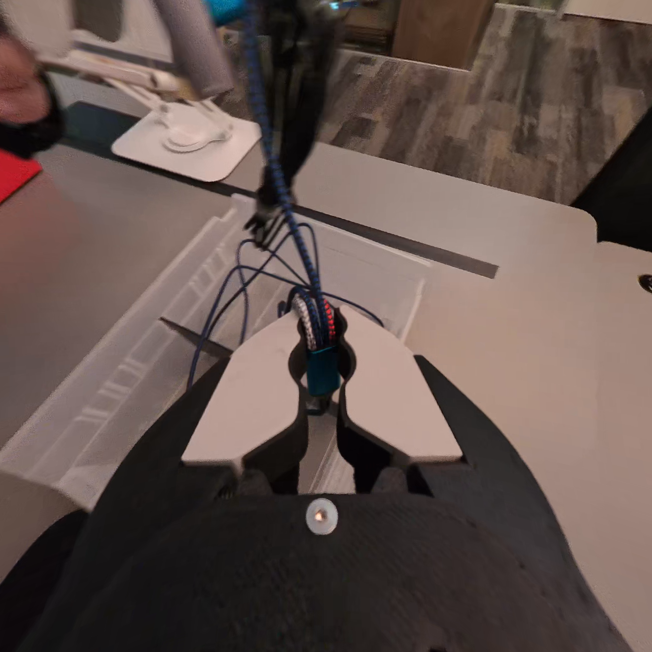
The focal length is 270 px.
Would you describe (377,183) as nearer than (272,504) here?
No

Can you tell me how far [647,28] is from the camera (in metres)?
2.25

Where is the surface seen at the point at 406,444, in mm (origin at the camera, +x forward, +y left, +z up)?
(67, -20, -29)

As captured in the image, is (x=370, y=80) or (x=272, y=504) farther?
(x=370, y=80)

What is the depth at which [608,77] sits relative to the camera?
1.93 m

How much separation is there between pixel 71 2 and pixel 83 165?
50.3 centimetres

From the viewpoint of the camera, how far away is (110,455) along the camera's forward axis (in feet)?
0.83

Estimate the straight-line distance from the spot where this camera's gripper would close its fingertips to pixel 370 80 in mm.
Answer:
2528

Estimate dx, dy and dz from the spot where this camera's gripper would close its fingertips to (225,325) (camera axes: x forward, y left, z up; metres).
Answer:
(0.186, 0.120, -0.007)

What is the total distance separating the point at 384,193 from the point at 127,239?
0.39 m

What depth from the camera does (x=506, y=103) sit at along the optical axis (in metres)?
1.81

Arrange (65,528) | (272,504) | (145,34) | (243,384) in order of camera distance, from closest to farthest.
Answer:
(272,504) < (243,384) < (65,528) < (145,34)

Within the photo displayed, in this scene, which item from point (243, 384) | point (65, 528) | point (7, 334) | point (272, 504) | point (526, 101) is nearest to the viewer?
point (272, 504)

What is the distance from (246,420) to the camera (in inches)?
2.87

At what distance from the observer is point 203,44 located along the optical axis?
10.5 cm

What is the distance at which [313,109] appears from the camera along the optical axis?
0.12 meters

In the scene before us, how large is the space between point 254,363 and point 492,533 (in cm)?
7.4

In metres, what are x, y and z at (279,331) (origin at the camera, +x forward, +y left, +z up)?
(0.108, 0.018, -0.002)

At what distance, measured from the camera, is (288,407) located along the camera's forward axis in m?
0.08

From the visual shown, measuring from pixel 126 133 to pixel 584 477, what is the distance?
808 millimetres

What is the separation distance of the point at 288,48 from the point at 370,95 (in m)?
2.32

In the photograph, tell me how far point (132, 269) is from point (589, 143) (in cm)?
240.5

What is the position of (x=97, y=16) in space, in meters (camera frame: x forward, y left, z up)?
(0.123, 0.102, 0.138)

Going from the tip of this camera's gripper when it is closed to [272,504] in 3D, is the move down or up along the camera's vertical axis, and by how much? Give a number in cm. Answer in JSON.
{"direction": "down", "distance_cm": 4.1}

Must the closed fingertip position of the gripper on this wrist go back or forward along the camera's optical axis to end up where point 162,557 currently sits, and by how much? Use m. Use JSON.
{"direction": "back", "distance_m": 0.100}

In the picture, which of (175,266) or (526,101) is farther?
(526,101)

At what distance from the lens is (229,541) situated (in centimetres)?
4.7
